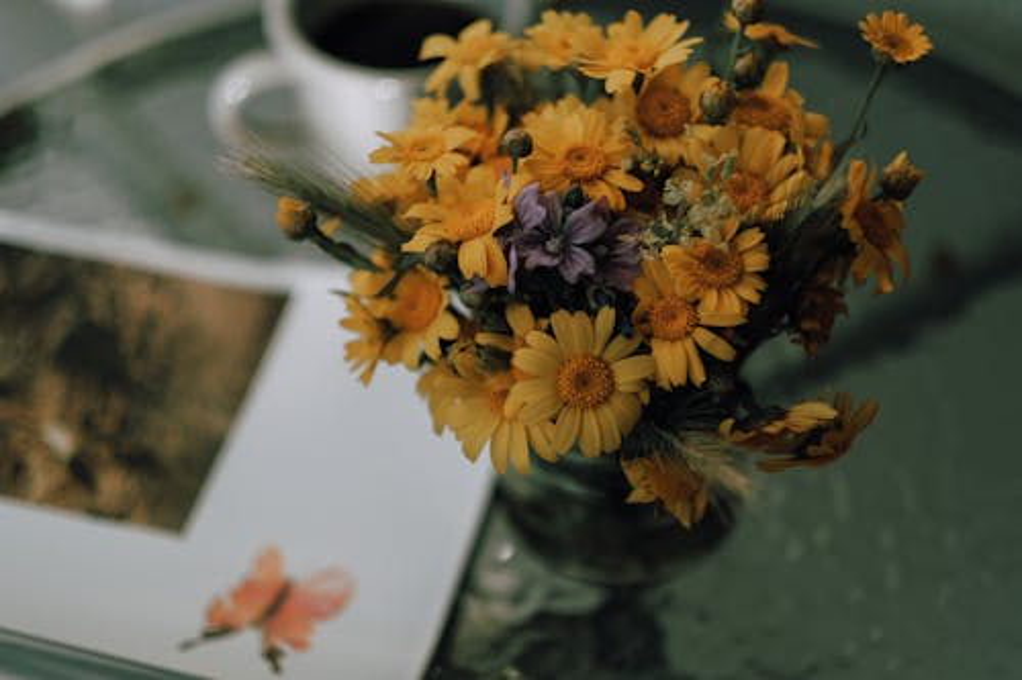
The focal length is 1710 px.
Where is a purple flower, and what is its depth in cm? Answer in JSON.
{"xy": [571, 239], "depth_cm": 48.9}
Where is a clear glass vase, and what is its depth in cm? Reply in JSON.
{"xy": [604, 523], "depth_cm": 60.7}
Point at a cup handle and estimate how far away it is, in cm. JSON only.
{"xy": [242, 94], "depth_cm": 81.0}
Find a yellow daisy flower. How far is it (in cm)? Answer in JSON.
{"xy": [581, 382], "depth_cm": 49.2}
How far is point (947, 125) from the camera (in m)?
0.806
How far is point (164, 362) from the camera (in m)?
0.742
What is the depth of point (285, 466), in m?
0.710
